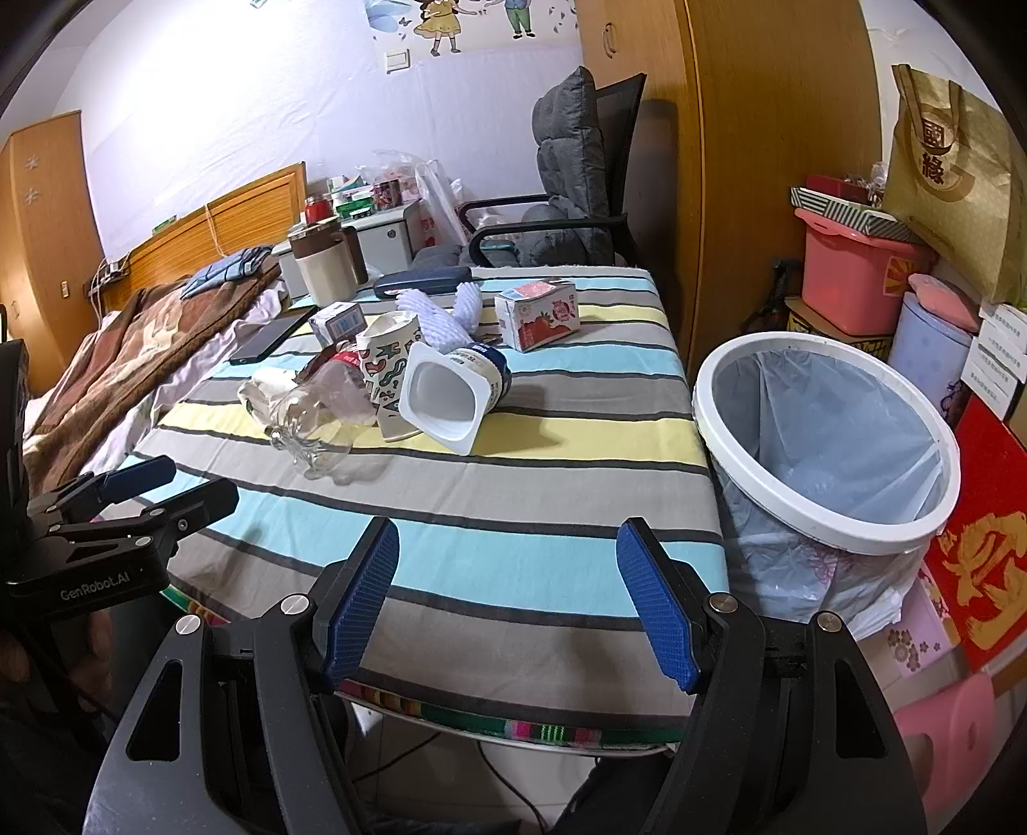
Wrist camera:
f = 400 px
Query: Would you mind estimating how wide the strawberry milk carton near (536, 314) is, in meters? Format: JSON
Result: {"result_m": 0.077}
Query: How much distance separates the camera from the strawberry milk carton near (536, 314), in meters? Format: JSON
Result: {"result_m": 0.352}
